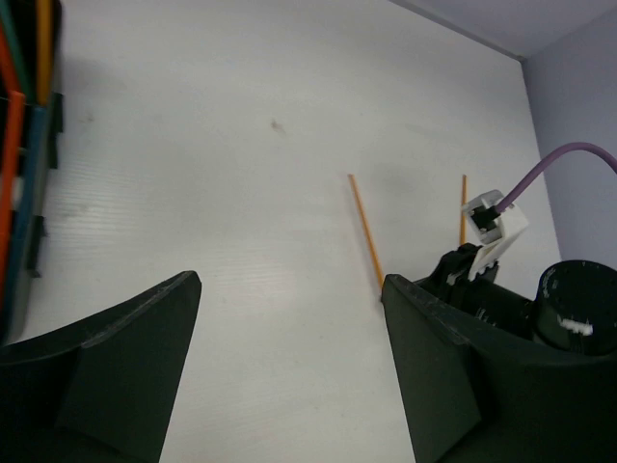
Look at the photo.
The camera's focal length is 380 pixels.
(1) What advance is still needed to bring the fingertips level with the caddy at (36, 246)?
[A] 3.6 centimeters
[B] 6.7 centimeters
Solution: [B] 6.7 centimeters
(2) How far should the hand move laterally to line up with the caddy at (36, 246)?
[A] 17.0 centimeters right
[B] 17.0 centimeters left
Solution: [B] 17.0 centimeters left
